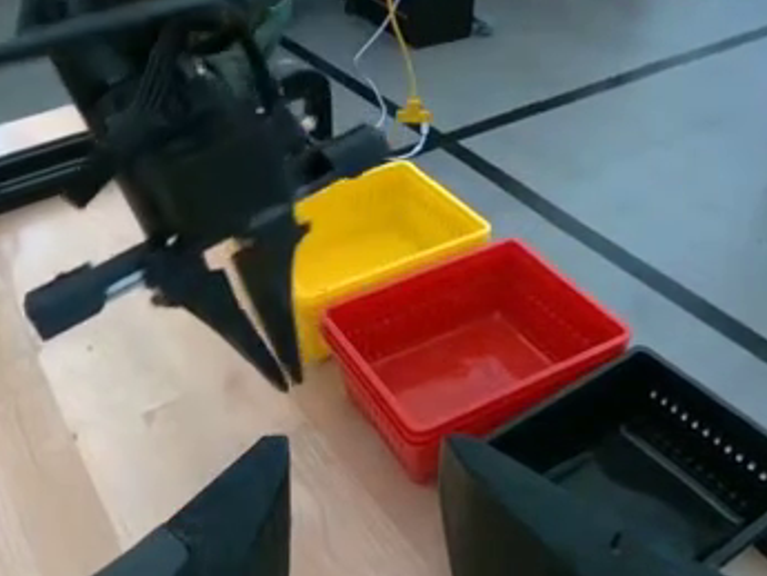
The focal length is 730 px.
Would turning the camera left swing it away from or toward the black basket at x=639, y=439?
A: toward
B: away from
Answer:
B
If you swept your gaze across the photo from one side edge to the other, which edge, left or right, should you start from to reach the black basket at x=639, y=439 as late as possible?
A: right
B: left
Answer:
B
